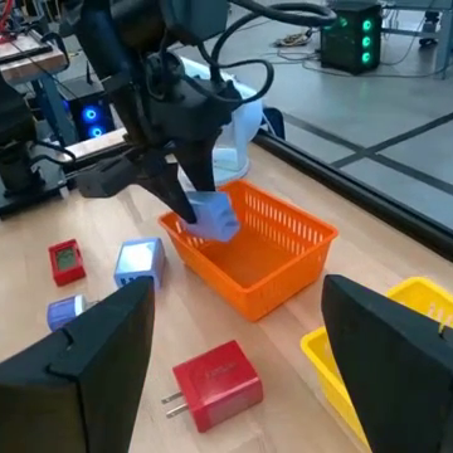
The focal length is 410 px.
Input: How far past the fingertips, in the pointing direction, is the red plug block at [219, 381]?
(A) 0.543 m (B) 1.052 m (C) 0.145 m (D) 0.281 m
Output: C
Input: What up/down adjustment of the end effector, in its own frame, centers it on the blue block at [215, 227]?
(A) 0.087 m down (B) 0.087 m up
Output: A
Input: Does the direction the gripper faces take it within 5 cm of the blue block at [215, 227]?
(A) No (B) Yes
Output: A
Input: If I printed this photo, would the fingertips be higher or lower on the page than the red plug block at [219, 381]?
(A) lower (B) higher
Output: B
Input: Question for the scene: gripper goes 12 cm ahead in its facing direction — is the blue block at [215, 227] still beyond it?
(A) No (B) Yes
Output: B
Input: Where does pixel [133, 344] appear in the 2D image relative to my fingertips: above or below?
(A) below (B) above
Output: A
